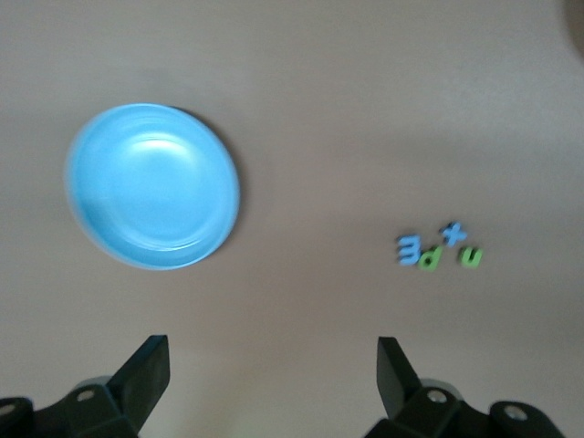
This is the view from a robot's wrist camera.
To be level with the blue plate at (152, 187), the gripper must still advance 27 centimeters.
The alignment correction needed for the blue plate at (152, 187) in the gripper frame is 16 centimeters to the left and 8 centimeters up.
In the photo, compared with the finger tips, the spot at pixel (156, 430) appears lower.
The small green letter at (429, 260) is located 35 centimeters from the end effector's fingertips.
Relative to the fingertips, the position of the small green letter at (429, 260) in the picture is higher.
